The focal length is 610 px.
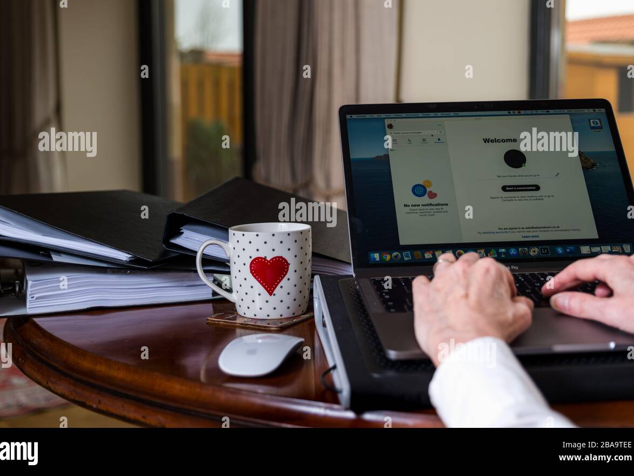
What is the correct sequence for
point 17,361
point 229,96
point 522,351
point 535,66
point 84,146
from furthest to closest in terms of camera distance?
1. point 84,146
2. point 229,96
3. point 535,66
4. point 17,361
5. point 522,351

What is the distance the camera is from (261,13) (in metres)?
3.09

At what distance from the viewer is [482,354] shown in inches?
20.6

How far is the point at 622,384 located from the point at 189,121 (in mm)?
3656

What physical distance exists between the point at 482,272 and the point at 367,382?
0.56 feet

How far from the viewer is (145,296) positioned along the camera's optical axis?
0.89 metres

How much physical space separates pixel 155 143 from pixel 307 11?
1.68 m

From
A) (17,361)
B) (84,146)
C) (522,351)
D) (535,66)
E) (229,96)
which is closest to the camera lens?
(522,351)

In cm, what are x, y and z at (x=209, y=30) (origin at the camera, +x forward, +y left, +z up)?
(373, 66, 128)

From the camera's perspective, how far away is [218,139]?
380 centimetres

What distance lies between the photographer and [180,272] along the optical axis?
36.0 inches

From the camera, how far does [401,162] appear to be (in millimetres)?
861

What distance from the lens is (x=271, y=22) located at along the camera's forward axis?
3.08 m

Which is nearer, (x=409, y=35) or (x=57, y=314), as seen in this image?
(x=57, y=314)

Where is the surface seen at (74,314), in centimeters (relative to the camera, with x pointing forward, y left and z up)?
(86, 34, -11)

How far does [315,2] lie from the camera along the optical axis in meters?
2.89

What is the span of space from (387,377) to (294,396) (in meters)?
0.09

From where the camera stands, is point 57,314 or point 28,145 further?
point 28,145

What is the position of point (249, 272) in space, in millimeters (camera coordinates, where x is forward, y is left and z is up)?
(800, 89, -46)

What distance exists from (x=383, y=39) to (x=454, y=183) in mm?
1987

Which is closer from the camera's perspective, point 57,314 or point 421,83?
point 57,314

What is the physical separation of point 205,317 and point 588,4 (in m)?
2.10

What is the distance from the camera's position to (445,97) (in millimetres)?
2530
